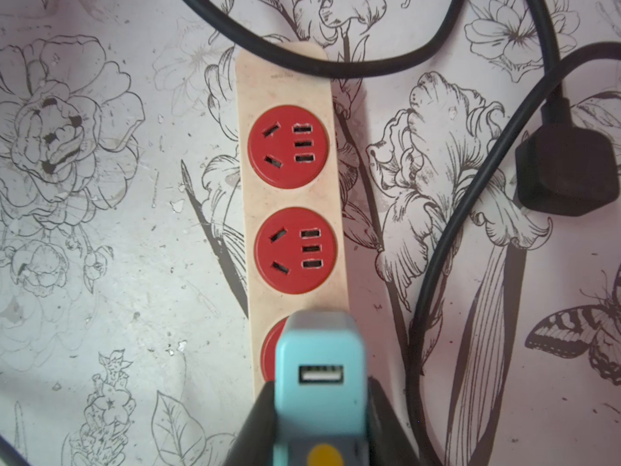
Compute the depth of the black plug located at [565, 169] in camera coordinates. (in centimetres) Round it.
Approximately 12cm.
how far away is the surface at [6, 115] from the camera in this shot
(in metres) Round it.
0.17m or so.
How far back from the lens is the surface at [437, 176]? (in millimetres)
About 162mm from the camera.
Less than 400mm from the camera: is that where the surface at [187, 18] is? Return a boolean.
true
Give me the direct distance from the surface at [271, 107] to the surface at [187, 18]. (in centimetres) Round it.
My estimate is 9cm.
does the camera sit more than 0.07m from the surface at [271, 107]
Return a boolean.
true
